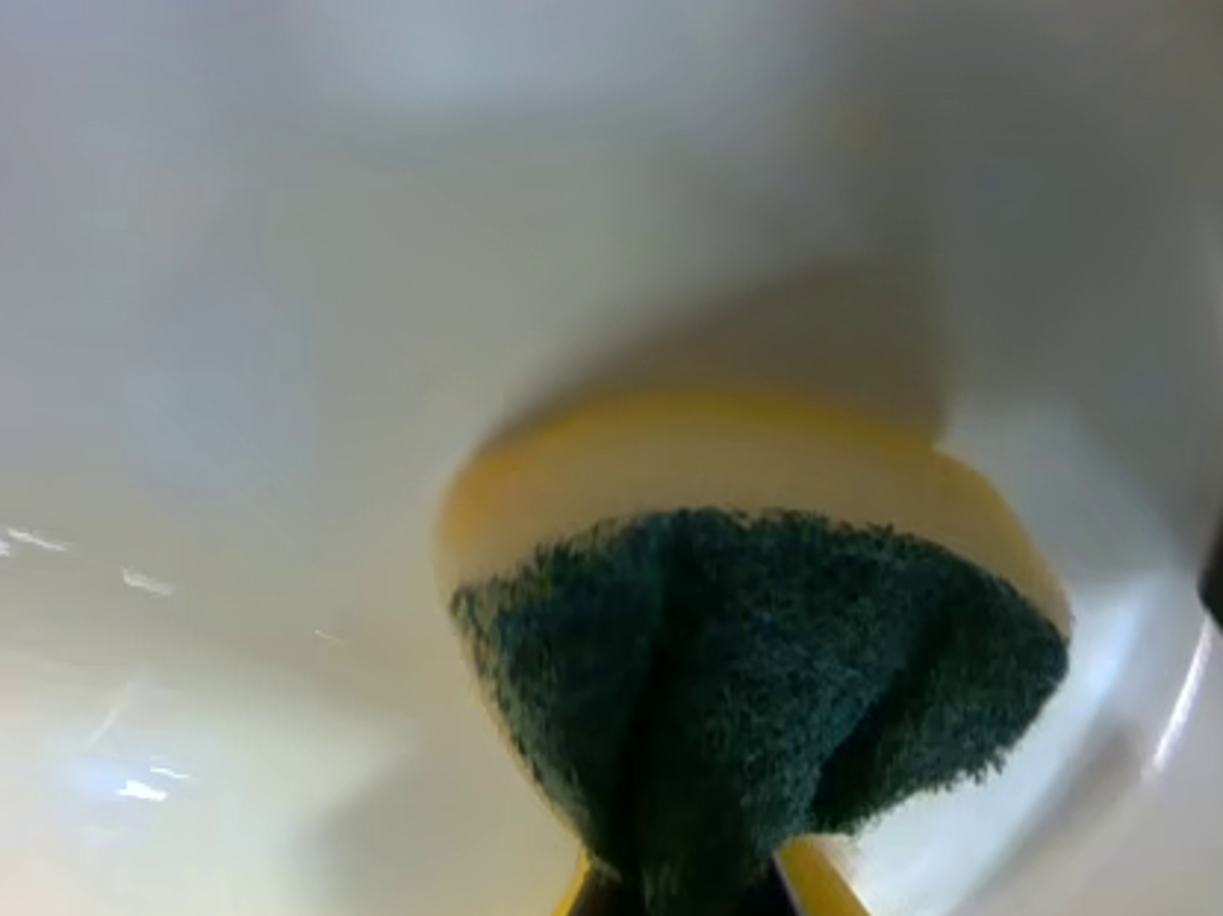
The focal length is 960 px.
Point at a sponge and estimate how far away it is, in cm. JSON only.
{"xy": [761, 617], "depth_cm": 7.2}
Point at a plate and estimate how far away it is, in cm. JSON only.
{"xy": [193, 254], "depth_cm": 7.7}
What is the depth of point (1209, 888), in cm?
14.0
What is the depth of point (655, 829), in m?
0.074
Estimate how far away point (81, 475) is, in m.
0.083
